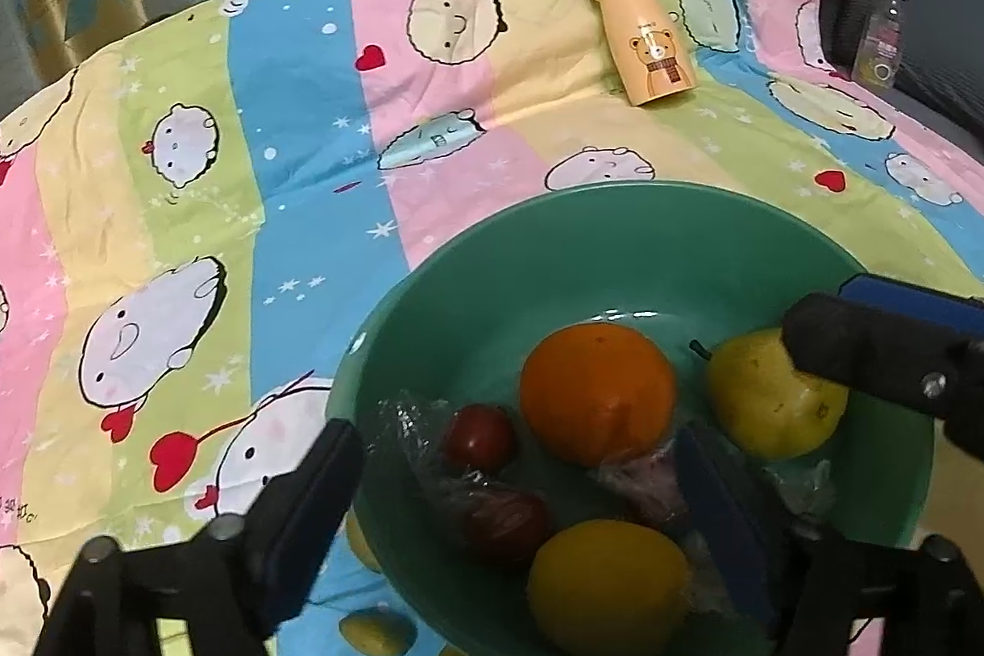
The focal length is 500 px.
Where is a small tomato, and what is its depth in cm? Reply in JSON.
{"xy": [479, 434], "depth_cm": 20.0}
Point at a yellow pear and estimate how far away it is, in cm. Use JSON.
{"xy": [774, 406], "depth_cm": 16.7}
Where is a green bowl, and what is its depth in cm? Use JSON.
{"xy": [604, 253], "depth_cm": 23.5}
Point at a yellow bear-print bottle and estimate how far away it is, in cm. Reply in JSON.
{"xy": [645, 37], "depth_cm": 39.0}
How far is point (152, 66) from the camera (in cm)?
32.8
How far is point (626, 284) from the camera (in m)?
0.243
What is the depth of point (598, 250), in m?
0.234
